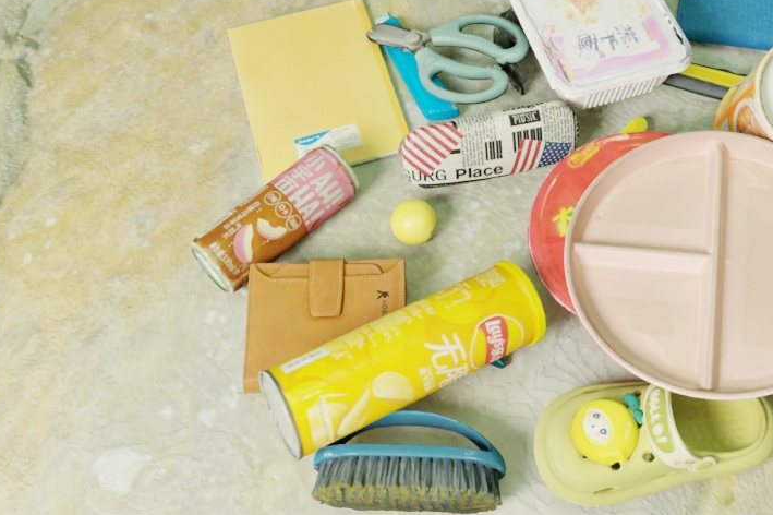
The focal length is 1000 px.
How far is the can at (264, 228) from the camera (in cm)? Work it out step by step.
Edges: (206, 272), (347, 164)
Actual size parallel to the image plane: about 15.5 cm
Size in the image = sqrt((347 - 206)^2 + (272 - 164)^2) = 178 px
Depth = focal length * actual size / size in the image = 1000 * 15.5 / 178 = 87.1 cm
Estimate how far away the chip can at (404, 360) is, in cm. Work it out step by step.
Edges: (272, 420), (535, 288)
Actual size parallel to the image plane: about 22.3 cm
Size in the image = sqrt((535 - 272)^2 + (420 - 288)^2) = 294 px
Depth = focal length * actual size / size in the image = 1000 * 22.3 / 294 = 75.9 cm
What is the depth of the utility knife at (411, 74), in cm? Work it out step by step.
Edges: (377, 19), (447, 120)
Actual size parallel to the image plane: about 12.3 cm
Size in the image = sqrt((447 - 377)^2 + (120 - 19)^2) = 123 px
Depth = focal length * actual size / size in the image = 1000 * 12.3 / 123 = 100.0 cm
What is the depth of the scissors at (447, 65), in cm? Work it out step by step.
Edges: (369, 39), (517, 23)
Actual size parallel to the image plane: about 14.5 cm
Size in the image = sqrt((517 - 369)^2 + (39 - 23)^2) = 149 px
Depth = focal length * actual size / size in the image = 1000 * 14.5 / 149 = 97.3 cm
